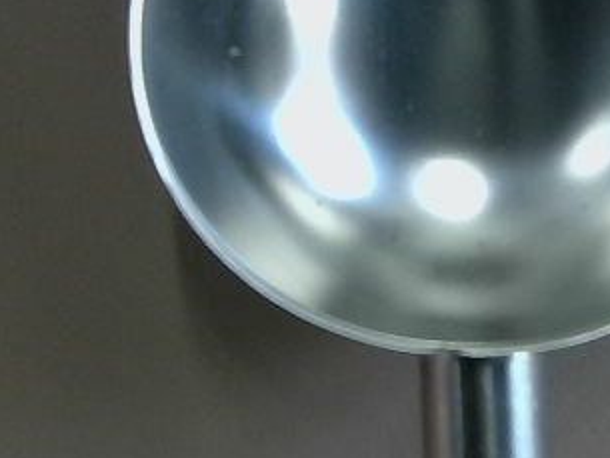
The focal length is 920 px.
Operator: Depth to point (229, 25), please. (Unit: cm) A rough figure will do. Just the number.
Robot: 14
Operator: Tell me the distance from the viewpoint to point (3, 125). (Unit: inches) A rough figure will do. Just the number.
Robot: 7
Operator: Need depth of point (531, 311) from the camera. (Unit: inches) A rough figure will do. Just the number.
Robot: 5
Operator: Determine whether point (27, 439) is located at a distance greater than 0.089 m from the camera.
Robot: yes
